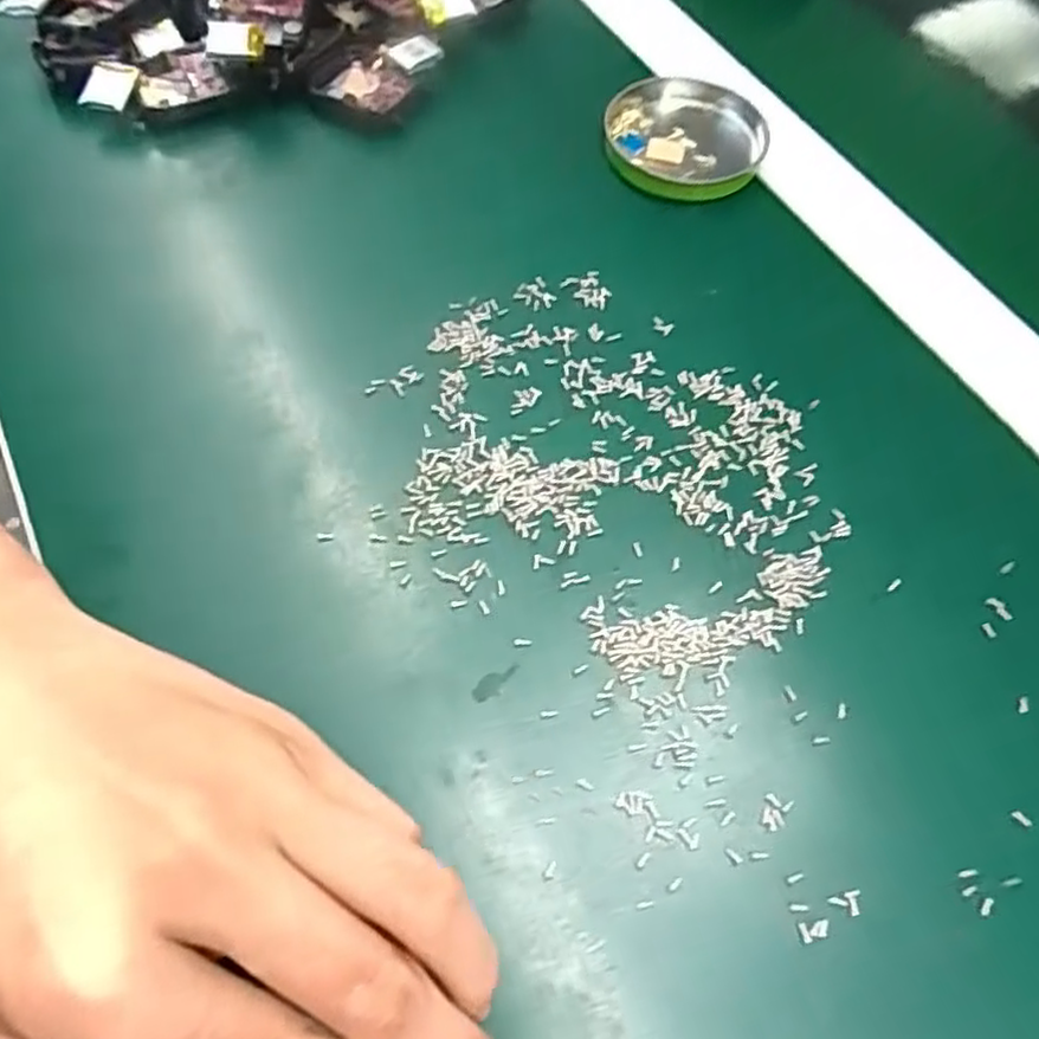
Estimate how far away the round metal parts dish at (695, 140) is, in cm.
33.9
